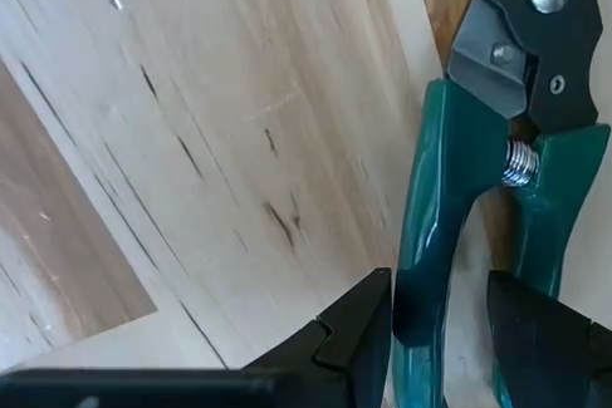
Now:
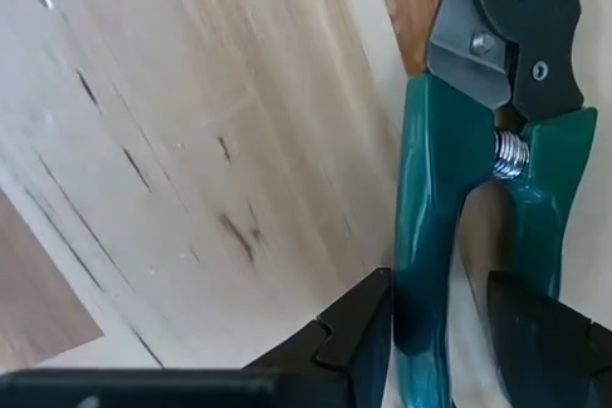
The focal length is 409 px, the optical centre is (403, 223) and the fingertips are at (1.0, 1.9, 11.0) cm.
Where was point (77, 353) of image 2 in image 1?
[133, 326]
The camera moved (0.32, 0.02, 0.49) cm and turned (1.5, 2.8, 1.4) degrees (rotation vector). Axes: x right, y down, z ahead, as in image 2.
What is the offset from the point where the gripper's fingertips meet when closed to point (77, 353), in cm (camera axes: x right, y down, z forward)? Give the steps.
In image 1: (133, 326)
Lens distortion: small
Corrected for the turn = (133, 326) rotated by (-1.5, -2.8, -1.4) degrees = (104, 348)
Disparity in x = 104 - 77 = 27 px
Pixels from centre = 104 - 403 = -299 px
Depth = (focal length × move right - pixels from centre × move ahead) / disparity = (409 × 0.32 - (-299) × 0.49) / 27 = (130.88 - (-146.51)) / 27 = 277.39 / 27 = 10.3 cm
Right of the camera = (x - centre x) × depth / focal length = (77 - 403) × 10.3 / 409 = -8.2 cm
Down from the camera = (y - centre y) × depth / focal length = (353 - 223) × 10.3 / 409 = 3.3 cm
Offset = (right, down, depth) - fingertips = (-8.2, 3.3, 10.3) - (1.0, 1.9, 11.0) = (-9.2, 1.4, -0.7) cm
Is that point where the fingertips would close? no
